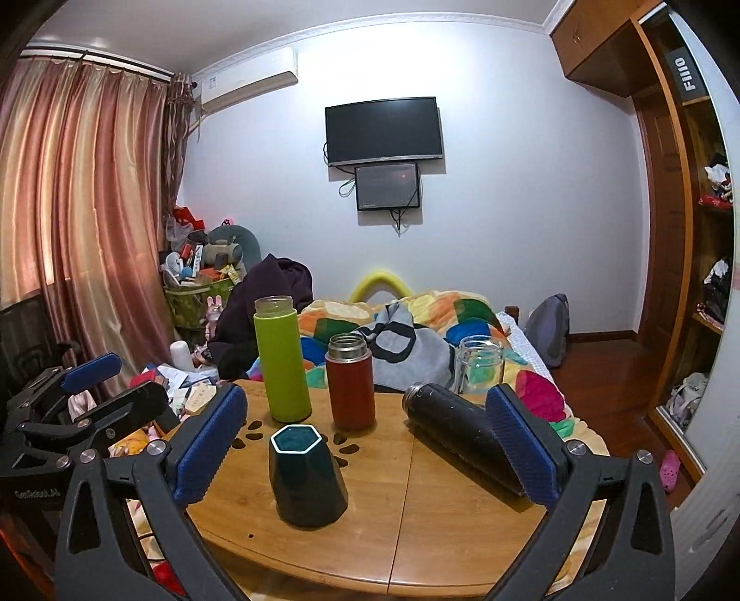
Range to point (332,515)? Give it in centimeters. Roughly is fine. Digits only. 22
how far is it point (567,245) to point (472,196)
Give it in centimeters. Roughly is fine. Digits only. 78
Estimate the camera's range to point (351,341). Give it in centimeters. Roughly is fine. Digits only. 36
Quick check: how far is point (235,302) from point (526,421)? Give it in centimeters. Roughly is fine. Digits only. 119
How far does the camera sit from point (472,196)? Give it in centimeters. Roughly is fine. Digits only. 165
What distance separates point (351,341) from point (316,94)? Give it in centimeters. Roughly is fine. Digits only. 202
